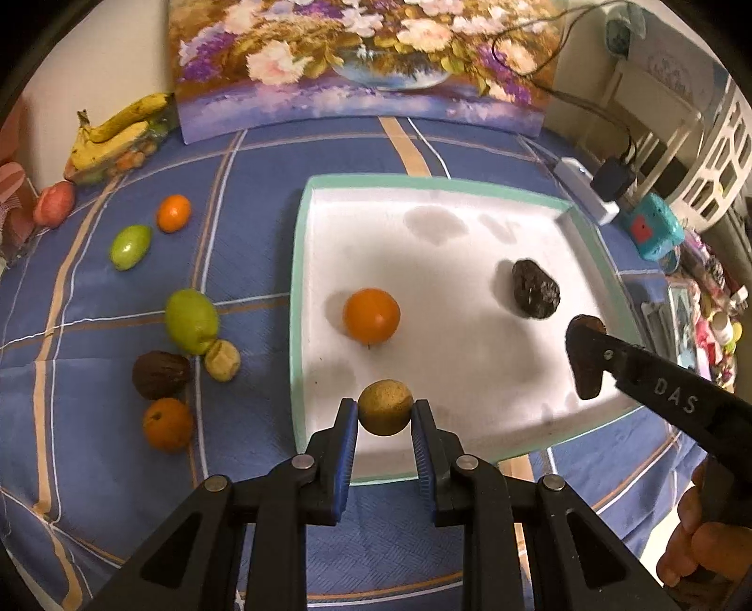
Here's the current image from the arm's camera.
Suppose this picture is shown in a mirrored, selfie-style preview. Does the big green fruit at (191, 319) appear on the left or right side of the wrinkled dark brown fruit at (536, 291)?

right

If the wrinkled dark brown fruit at (536, 291) started tipping sideways toward the big green fruit at (191, 319), which side of the wrinkled dark brown fruit at (536, 291), right or left as the camera sees it, would need a brace?

left

